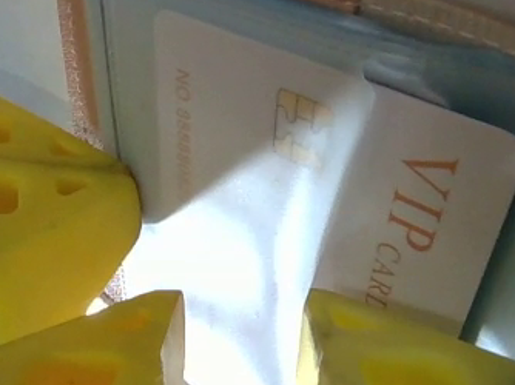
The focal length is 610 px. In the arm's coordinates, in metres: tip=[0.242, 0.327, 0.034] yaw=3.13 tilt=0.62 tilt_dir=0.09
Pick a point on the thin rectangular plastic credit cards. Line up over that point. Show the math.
Thin rectangular plastic credit cards: at (327, 180)
Where the gripper would land: (283, 270)
Error right in the image: about 0.007 m
Error up in the image: about 0.022 m
Image right, in the arm's axes = (cos(yaw), sin(yaw)) = (cos(3.13), sin(3.13)) = (-1.000, 0.012)
Image up, in the arm's axes = (-sin(yaw), cos(yaw)) = (-0.012, -1.000)
Move = error right * image right + error up * image up = 0.007 * (-1.000, 0.012) + 0.022 * (-0.012, -1.000) = (-0.007, -0.022) m
Goal = tip + move = (0.242, 0.327) + (-0.007, -0.022) = (0.235, 0.305) m
Distance to move = sqrt((-0.007)^2 + (-0.022)^2) = 0.023 m
Lined up before moving (within 0.02 m)? 0.023 >= 0.02, so no
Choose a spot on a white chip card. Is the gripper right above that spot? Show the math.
White chip card: at (235, 140)
Where the gripper would land: (283, 270)
Error right in the image: about -0.010 m
Error up in the image: about 0.022 m
Image right, in the arm's axes = (cos(yaw), sin(yaw)) = (cos(3.13), sin(3.13)) = (-1.000, 0.012)
Image up, in the arm's axes = (-sin(yaw), cos(yaw)) = (-0.012, -1.000)
Move = error right * image right + error up * image up = -0.010 * (-1.000, 0.012) + 0.022 * (-0.012, -1.000) = (0.010, -0.022) m
Goal = tip + move = (0.242, 0.327) + (0.010, -0.022) = (0.252, 0.305) m
Distance to move = sqrt(0.010^2 + (-0.022)^2) = 0.024 m
Lined up (within 0.02 m)? 0.024 >= 0.02, so no
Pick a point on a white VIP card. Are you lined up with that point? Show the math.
White VIP card: at (427, 197)
Where the gripper would land: (283, 270)
Error right in the image: about 0.021 m
Error up in the image: about 0.025 m
Image right, in the arm's axes = (cos(yaw), sin(yaw)) = (cos(3.13), sin(3.13)) = (-1.000, 0.012)
Image up, in the arm's axes = (-sin(yaw), cos(yaw)) = (-0.012, -1.000)
Move = error right * image right + error up * image up = 0.021 * (-1.000, 0.012) + 0.025 * (-0.012, -1.000) = (-0.021, -0.025) m
Goal = tip + move = (0.242, 0.327) + (-0.021, -0.025) = (0.221, 0.302) m
Distance to move = sqrt((-0.021)^2 + (-0.025)^2) = 0.033 m
Lined up (within 0.02 m)? 0.033 >= 0.02, so no
